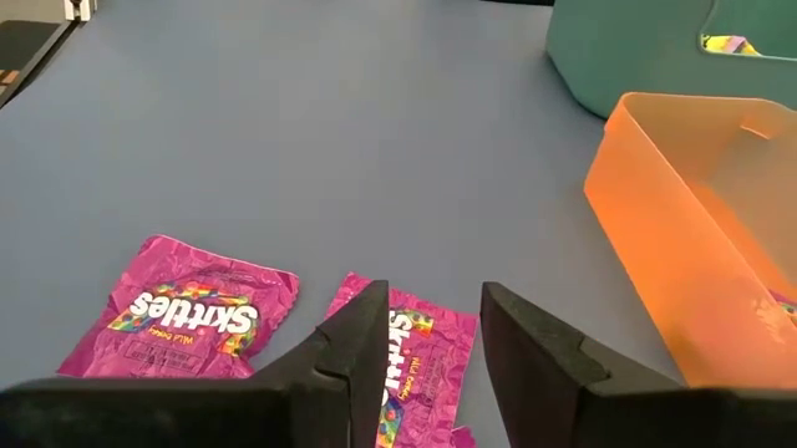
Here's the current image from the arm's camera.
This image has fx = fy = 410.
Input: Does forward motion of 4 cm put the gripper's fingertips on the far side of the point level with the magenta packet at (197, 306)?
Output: No
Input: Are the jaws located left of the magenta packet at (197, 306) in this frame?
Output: No
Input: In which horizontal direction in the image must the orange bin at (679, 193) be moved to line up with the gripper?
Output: Left
